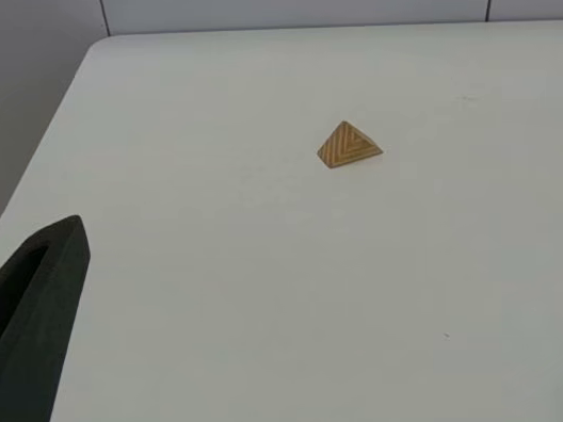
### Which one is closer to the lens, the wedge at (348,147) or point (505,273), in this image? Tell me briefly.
Between the wedge at (348,147) and point (505,273), the one more in the foreground is point (505,273).

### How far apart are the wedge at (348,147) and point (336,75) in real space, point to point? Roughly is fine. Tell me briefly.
The segment joining the wedge at (348,147) and point (336,75) has a length of 123 millimetres.

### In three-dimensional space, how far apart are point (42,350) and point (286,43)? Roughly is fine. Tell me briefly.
Point (286,43) lies at a distance from point (42,350) of about 640 millimetres.

